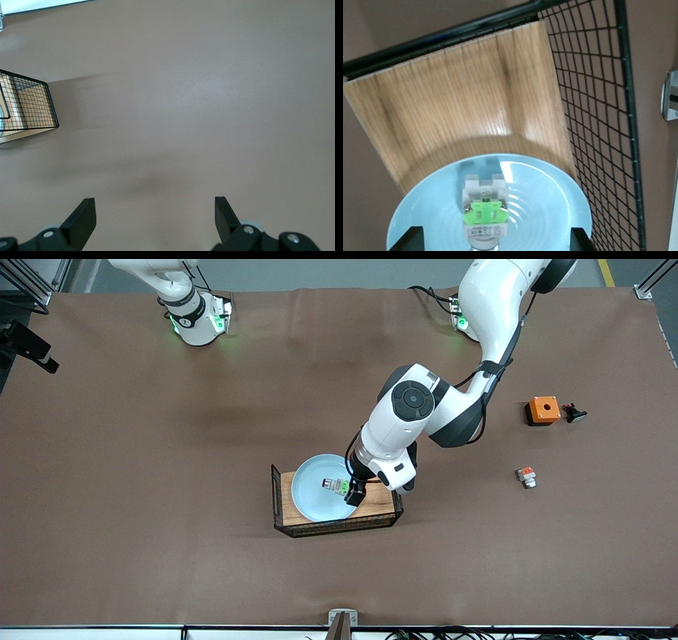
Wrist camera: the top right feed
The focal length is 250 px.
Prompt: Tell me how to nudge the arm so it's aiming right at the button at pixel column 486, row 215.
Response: Correction is 1.0 cm to the left and 0.9 cm up.

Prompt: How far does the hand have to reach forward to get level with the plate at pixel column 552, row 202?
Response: 6.8 cm forward.

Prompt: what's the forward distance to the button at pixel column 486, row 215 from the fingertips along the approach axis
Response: I'd say 2.4 cm.

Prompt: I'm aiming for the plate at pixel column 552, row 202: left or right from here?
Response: Going by the photo, right.

